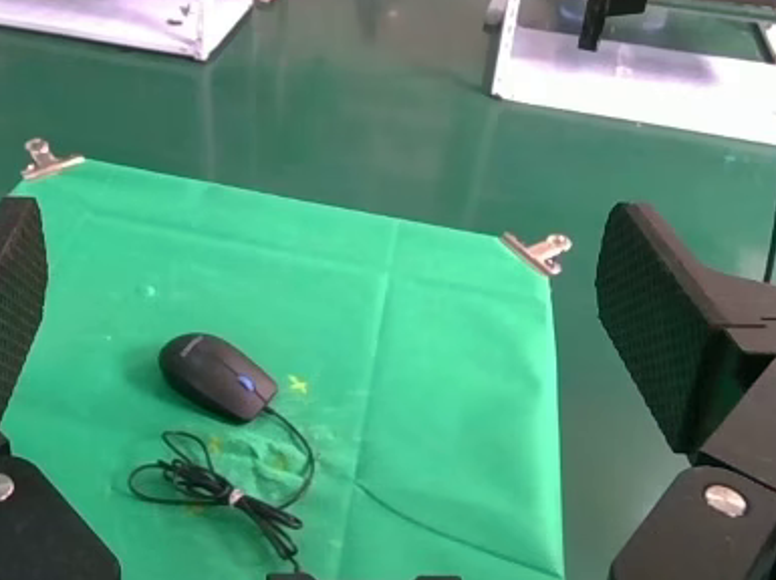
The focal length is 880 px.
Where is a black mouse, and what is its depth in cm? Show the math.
Pixel: (216, 375)
Edges: (167, 345), (268, 408)
Size in the image = √((268 - 167)² + (408 - 345)²) = 119 px
Physical size ≈ 9.7 cm
Depth = focal length × physical size / size in the image = 880 × 9.7 / 119 = 71.7 cm
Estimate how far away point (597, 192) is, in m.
2.203
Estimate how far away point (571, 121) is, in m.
2.494
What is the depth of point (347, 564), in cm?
60.7
